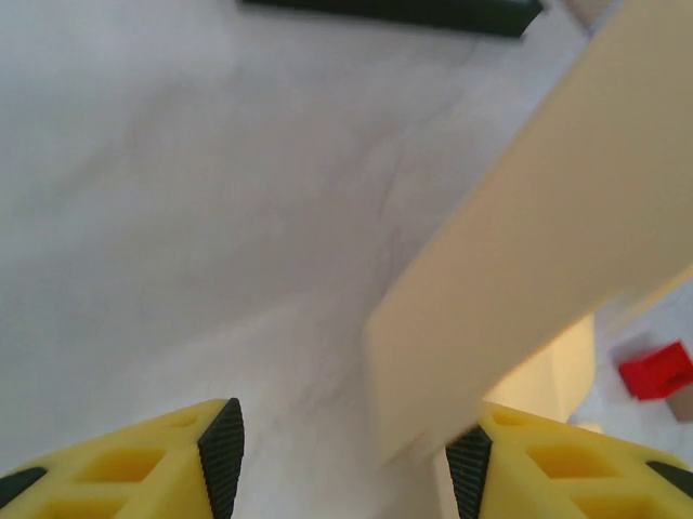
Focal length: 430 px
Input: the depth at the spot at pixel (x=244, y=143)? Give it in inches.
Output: 11.7 inches
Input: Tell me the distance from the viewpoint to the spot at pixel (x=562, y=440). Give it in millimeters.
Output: 69 millimeters
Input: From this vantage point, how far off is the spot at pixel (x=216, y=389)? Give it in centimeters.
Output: 22.6 centimeters
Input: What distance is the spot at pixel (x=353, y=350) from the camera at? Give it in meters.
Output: 0.266 meters
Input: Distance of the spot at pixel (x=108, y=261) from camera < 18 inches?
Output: Yes
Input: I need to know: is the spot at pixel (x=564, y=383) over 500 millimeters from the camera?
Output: No
